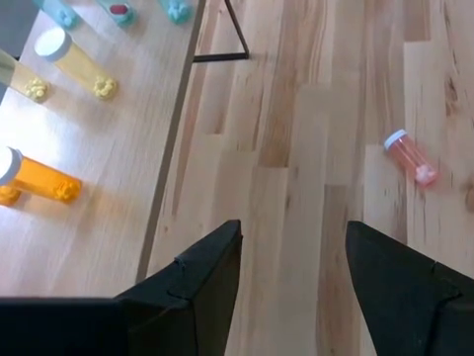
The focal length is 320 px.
With focus locked on the pink-red medicine bottle @ (401, 148), does the orange bottle @ (10, 169) sit in front of the focus or behind the focus?
in front of the focus
Turn the photo upside down with a half-turn. Is the pink-red medicine bottle @ (401, 148) then to the left or right of the orange bottle @ (10, 169)?
left
Would swinging the camera left bring the orange bottle @ (10, 169) closer to the middle of the image?
yes
If a grayscale depth render shows close things white and distant things black, which would be blacker, the pink-red medicine bottle @ (401, 148) or the orange bottle @ (10, 169)?
the pink-red medicine bottle
